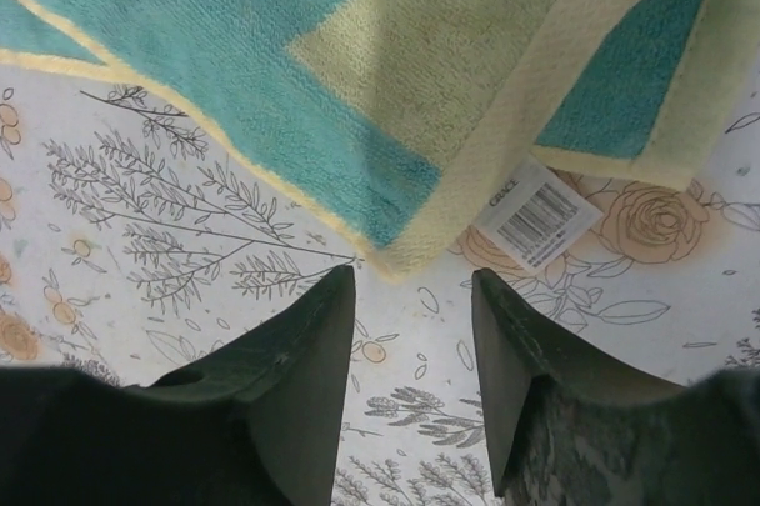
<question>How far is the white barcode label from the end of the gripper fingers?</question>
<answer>Around 4.4 centimetres, I'd say.</answer>
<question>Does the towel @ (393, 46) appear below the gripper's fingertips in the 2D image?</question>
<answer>No.</answer>
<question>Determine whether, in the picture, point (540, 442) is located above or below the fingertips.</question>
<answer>Point (540, 442) appears below the fingertips in the picture.</answer>
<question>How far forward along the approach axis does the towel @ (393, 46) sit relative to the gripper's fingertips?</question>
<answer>About 5.1 centimetres along the axis.</answer>
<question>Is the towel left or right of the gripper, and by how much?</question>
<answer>About 0.5 centimetres left.</answer>
